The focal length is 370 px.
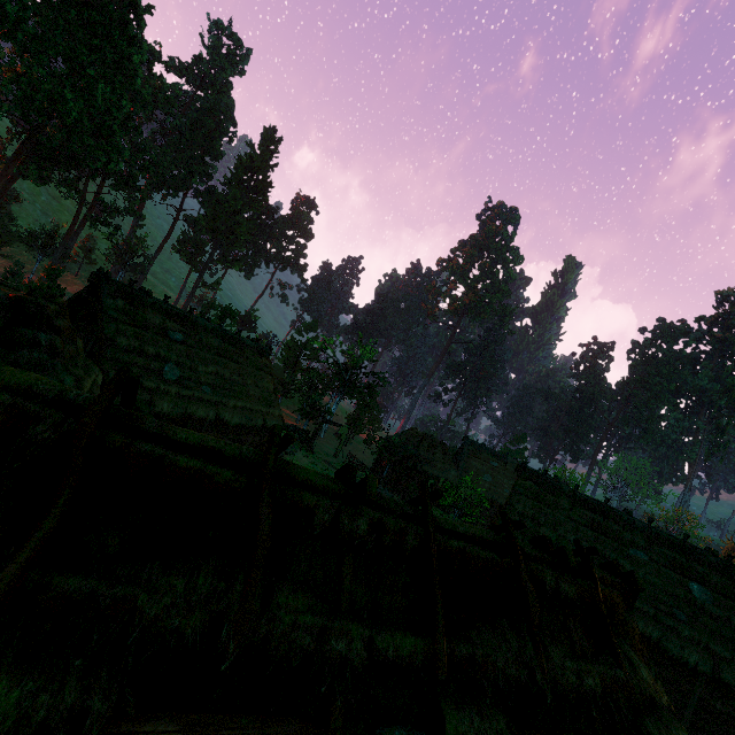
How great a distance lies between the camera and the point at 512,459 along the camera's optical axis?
43156mm

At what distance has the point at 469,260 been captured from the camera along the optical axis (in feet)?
248

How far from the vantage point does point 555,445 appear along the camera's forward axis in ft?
251

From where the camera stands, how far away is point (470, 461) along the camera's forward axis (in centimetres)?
4169

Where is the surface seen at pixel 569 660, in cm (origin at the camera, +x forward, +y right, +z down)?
(509, 279, 407)

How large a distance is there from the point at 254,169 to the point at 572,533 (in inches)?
2370

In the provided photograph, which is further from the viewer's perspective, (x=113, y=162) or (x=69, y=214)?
(x=69, y=214)

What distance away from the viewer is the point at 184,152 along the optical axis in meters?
51.1

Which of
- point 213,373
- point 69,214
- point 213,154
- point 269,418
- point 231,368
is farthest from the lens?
point 69,214

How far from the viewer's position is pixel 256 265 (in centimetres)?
6216

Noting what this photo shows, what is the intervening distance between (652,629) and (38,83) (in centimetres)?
5379

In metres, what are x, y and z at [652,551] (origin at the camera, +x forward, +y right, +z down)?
(20.16, 15.65, 10.11)

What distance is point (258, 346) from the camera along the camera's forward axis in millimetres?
26938

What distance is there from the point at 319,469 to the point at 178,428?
29.1m

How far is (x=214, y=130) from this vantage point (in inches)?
1976

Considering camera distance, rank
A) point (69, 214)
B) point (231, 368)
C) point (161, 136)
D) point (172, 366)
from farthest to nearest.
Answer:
point (69, 214) > point (161, 136) > point (231, 368) > point (172, 366)

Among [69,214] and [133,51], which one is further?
[69,214]

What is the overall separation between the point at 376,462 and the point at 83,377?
100.0ft

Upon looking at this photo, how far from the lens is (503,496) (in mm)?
39438

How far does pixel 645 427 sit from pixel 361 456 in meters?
55.9

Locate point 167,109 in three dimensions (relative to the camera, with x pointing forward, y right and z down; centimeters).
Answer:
(4941, -2694, -3466)

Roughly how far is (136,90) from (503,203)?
63.3m

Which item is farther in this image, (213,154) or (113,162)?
(213,154)
